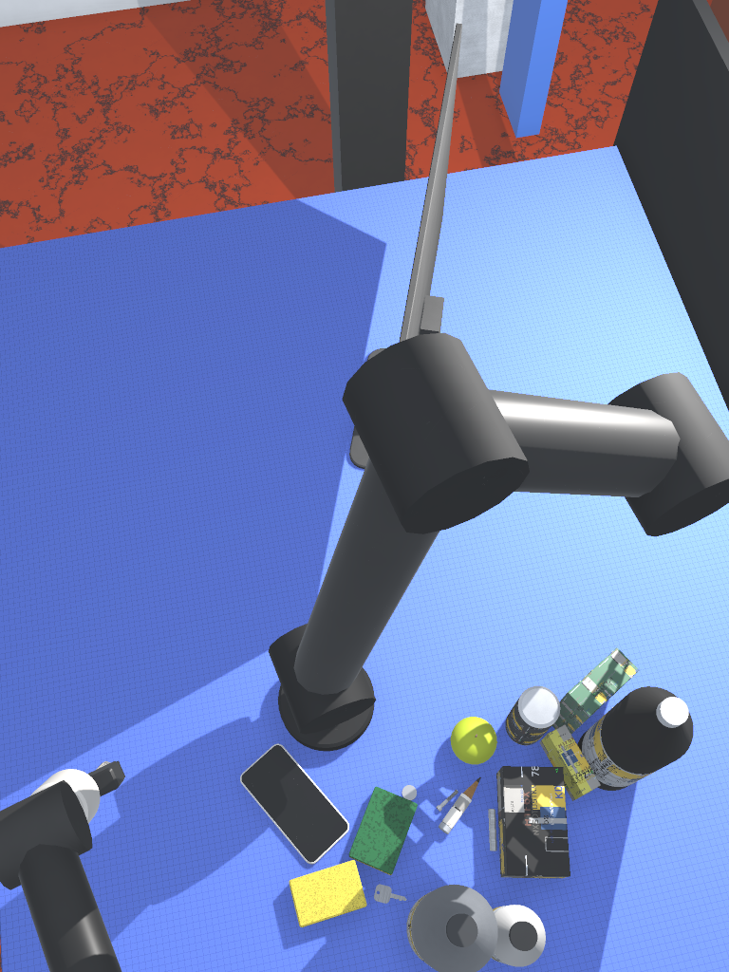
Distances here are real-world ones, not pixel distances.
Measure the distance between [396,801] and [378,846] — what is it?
6.0 cm

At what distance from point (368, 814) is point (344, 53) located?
157.0 cm

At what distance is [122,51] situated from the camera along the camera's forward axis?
2998 millimetres

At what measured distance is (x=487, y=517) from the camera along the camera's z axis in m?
1.443

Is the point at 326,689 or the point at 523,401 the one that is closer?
the point at 523,401

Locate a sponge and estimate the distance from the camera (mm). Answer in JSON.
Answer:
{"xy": [383, 831], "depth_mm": 1234}

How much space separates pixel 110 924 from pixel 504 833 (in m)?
0.515

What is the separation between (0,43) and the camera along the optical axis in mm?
3018

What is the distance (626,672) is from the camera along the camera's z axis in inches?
46.37

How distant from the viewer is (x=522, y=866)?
46.27 inches

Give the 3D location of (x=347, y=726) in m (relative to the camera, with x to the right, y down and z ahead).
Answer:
(-0.022, 0.324, 1.279)

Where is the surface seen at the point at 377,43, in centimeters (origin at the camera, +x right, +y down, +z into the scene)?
(2.7, -94.5, 202.6)

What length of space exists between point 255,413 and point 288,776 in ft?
1.863

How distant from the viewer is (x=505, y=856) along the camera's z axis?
3.900 feet

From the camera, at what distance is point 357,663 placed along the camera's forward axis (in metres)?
1.040

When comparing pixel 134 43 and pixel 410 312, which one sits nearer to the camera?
pixel 410 312

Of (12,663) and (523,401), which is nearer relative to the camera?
(523,401)

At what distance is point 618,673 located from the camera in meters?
1.177
